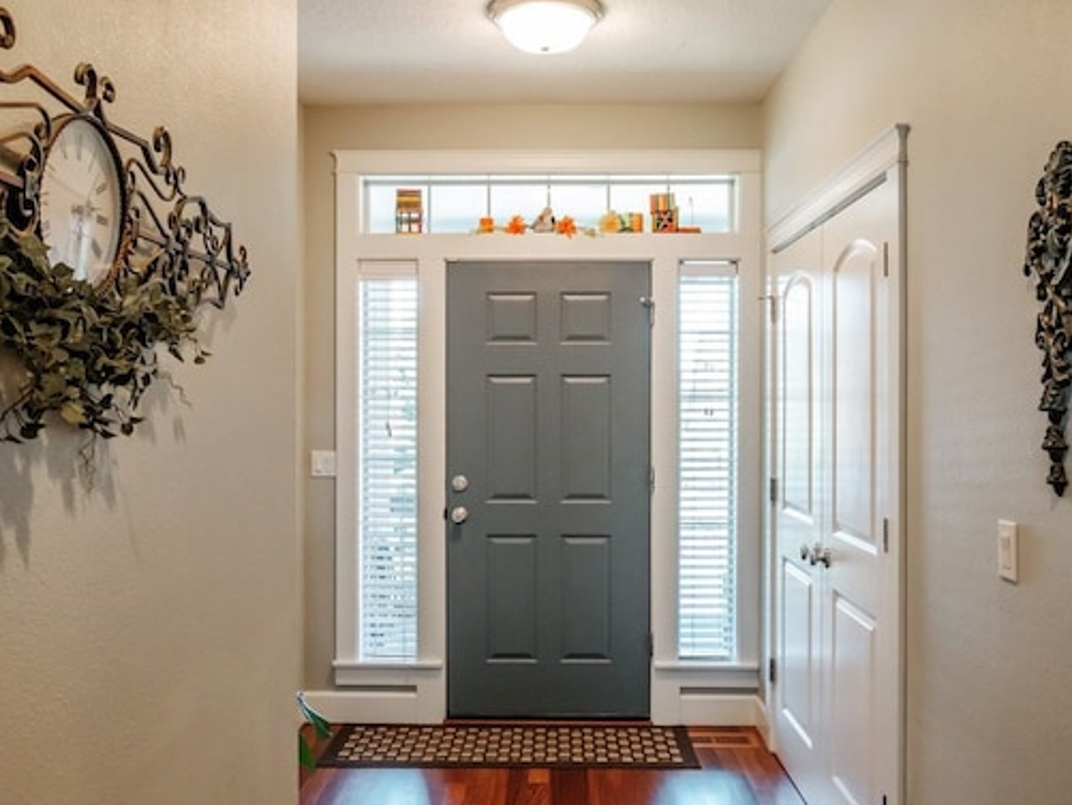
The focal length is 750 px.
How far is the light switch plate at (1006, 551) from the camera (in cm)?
147.9
